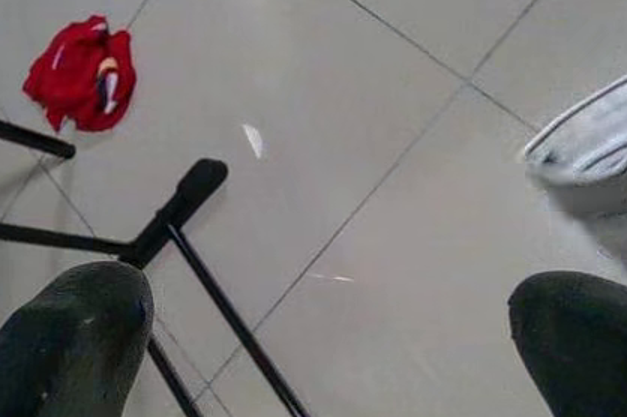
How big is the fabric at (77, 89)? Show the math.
Actual size: about 21.9 cm
Endpoints: (50, 124), (125, 32)
Size in pixels = sqrt((125 - 50)^2 + (124 - 32)^2) = 119 px
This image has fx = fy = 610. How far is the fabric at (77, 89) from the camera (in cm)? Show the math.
Depth = focal length * actual size / size in pixels = 610 * 21.9 / 119 = 112.3 cm
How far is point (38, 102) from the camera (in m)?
1.130
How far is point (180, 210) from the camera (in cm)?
94.1
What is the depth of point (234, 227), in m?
0.925
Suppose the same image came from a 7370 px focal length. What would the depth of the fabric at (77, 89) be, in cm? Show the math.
Depth = focal length * actual size / size in pixels = 7370 * 21.9 / 119 = 1356.3 cm
